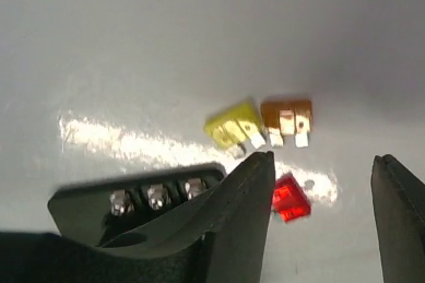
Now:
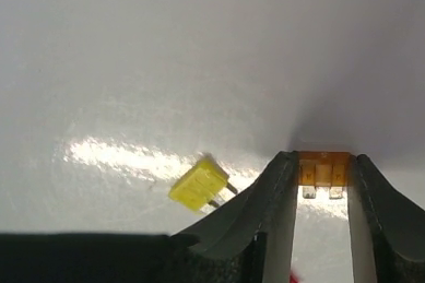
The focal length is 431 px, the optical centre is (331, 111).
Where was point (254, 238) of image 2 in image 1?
on the gripper
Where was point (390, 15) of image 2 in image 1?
out of view
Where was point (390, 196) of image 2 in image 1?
on the gripper
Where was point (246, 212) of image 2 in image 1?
on the gripper
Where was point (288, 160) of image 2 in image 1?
on the gripper
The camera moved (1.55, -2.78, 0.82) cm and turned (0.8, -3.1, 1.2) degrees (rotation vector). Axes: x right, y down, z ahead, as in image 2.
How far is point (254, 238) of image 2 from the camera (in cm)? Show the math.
Same point in image 1: it moves with the camera, so can't triangulate
Depth: about 7.4 cm
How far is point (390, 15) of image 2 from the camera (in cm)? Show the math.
Same point in image 1: out of view, so can't triangulate
Depth: about 13.4 cm
